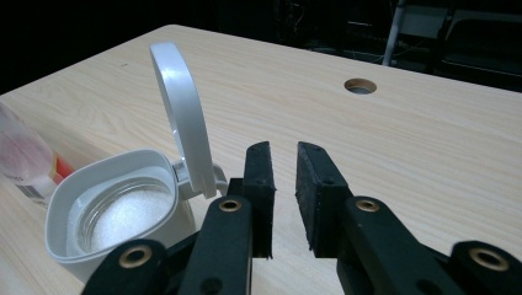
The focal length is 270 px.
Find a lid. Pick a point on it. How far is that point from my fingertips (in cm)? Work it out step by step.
Where the fingertips would meet: pixel (281, 162), depth ≈ 11.2 cm
Lid: pixel (179, 90), depth ≈ 11.0 cm
Ahead = object depth - fingertip depth = 11.0 - 11.2 = -0.2 cm
Right of the fingertips ≈ -4.2 cm
Down from the fingertips ≈ -3.0 cm
Total distance = √(ahead² + right² + down²) = √((-0.2)² + (-4.2)² + (-3.0)²) = 5.2 cm
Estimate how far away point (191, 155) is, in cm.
12.0
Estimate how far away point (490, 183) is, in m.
0.271
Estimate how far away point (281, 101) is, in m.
0.406
